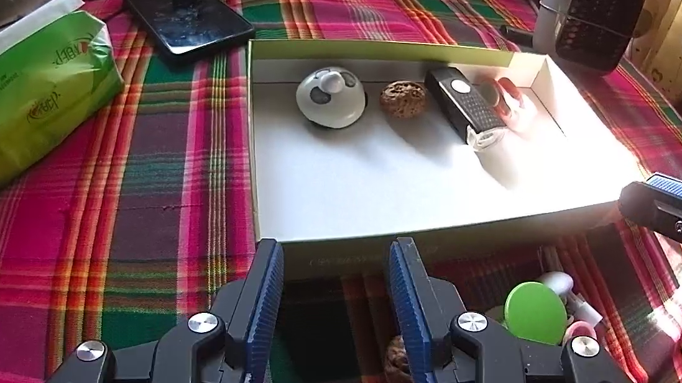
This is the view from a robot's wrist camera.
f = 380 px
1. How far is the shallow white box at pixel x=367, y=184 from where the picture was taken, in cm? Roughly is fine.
21 cm
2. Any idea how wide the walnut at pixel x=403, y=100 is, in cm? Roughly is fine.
3 cm
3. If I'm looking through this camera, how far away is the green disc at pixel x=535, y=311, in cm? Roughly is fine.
14 cm
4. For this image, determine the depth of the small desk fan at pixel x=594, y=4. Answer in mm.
285 mm
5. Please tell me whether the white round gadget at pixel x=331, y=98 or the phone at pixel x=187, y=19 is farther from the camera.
the phone
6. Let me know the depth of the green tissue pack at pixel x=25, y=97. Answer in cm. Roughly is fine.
17 cm
